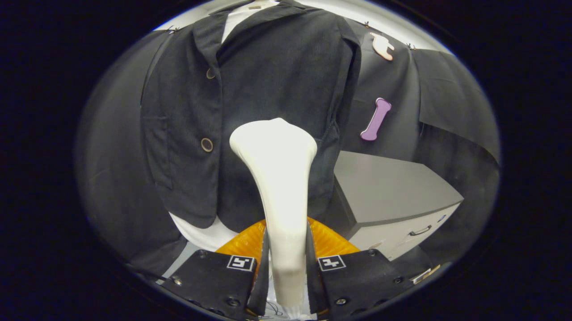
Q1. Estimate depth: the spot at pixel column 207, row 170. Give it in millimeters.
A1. Looks like 190 mm.

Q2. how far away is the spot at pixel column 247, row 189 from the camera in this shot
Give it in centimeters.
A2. I'd estimate 21.2 cm.

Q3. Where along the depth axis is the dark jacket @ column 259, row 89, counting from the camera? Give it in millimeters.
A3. Estimated at 164 mm.

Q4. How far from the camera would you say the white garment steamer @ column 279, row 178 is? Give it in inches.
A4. About 4.8 in.

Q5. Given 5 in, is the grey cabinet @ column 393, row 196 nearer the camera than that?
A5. no

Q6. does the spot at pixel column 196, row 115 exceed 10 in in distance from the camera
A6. no

